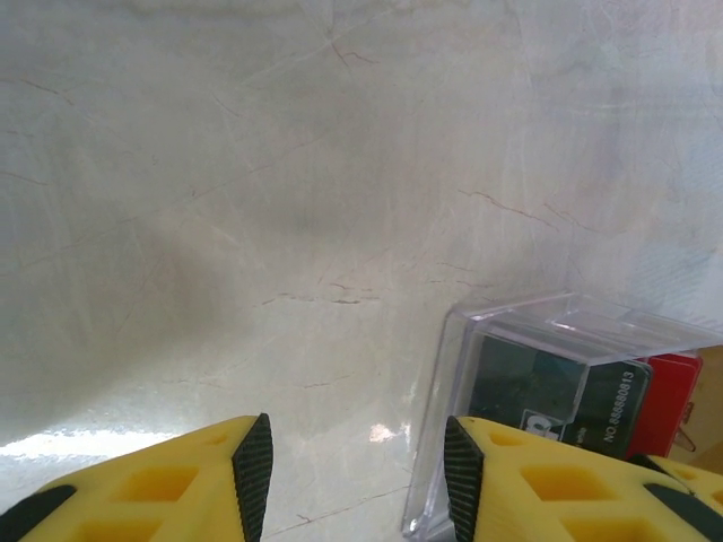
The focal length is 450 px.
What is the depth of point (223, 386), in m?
0.115
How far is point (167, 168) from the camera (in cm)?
9.2
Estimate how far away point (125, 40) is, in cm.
8.1
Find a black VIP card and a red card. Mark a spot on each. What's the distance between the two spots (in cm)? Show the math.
Black VIP card: at (525, 384), depth ≈ 16.3 cm
Red card: at (676, 372), depth ≈ 16.7 cm
Offset across the image ≈ 5.9 cm
Depth offset = 16.7 − 16.3 = 0.4 cm
Total distance = √(offset across the image² + depth offset²) = √(5.9² + 0.4²) = 5.9 cm
